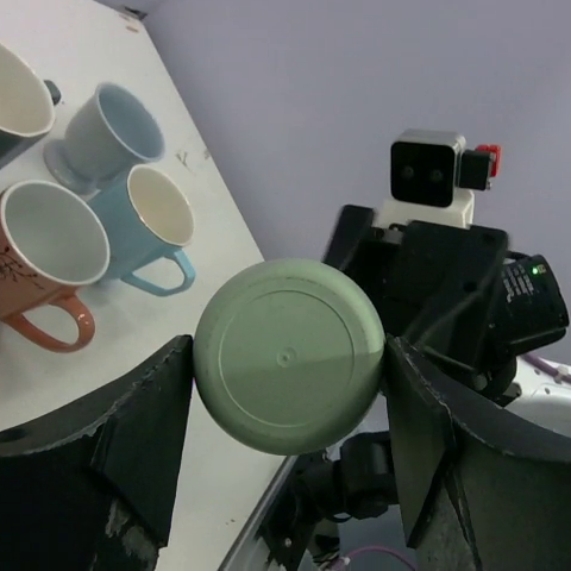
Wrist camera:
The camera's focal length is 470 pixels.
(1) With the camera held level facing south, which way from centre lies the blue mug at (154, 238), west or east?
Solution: East.
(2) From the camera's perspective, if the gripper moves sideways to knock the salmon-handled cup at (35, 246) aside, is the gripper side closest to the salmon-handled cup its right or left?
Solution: Left.
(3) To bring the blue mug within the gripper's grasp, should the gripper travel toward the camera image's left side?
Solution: Yes.
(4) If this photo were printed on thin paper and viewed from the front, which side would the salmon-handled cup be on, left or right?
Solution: Left.
